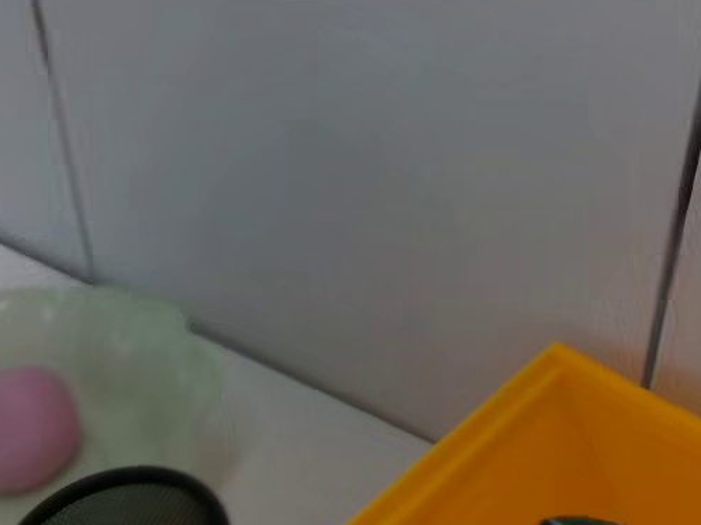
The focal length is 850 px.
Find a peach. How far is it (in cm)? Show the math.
Pixel: (16, 431)
Edge pixels: (19, 368), (19, 493)
Size in pixels = 493 − 368 = 125 px
Actual size ≈ 6.4 cm
Depth = focal length × actual size ÷ size in pixels = 850 × 6.4 ÷ 125 = 43.5 cm
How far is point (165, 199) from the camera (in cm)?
53.9
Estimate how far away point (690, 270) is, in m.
0.363
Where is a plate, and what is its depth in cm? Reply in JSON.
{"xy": [100, 348], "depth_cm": 52.5}
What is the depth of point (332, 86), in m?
0.423
